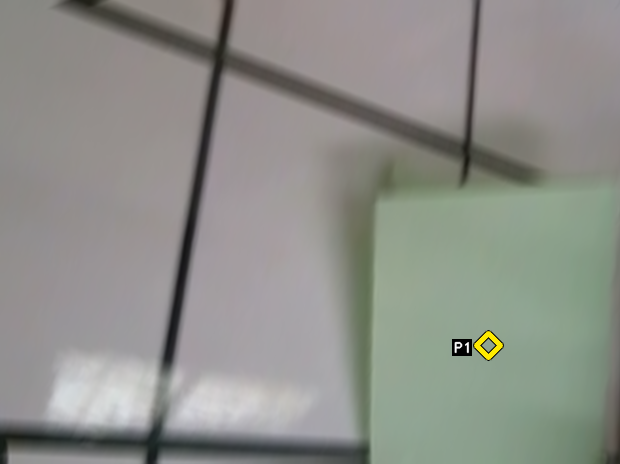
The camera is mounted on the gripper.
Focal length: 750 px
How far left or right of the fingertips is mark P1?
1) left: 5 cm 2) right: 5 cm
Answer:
2)
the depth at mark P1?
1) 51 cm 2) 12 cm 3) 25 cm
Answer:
3)
